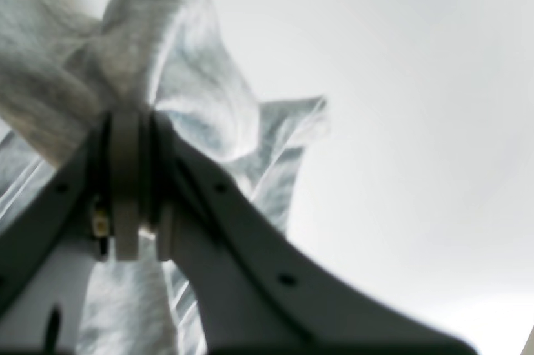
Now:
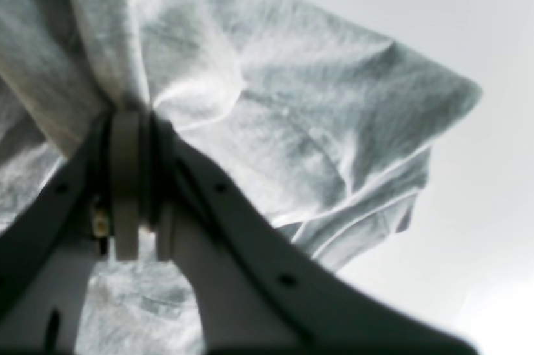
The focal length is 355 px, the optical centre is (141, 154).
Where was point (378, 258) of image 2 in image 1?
hidden
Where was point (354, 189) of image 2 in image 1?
hidden
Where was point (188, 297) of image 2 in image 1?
[95, 338]
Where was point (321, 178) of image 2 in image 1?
hidden
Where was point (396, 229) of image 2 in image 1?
hidden
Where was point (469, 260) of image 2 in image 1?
hidden
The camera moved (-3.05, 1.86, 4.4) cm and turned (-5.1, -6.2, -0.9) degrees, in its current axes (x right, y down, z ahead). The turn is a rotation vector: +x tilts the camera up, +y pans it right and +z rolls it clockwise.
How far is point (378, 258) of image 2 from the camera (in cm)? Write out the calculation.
Same point in image 1: hidden, so can't triangulate
Estimated depth ~ 20.1 cm
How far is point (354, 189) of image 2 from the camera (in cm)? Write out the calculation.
Same point in image 1: hidden, so can't triangulate
Estimated depth ~ 18.1 cm
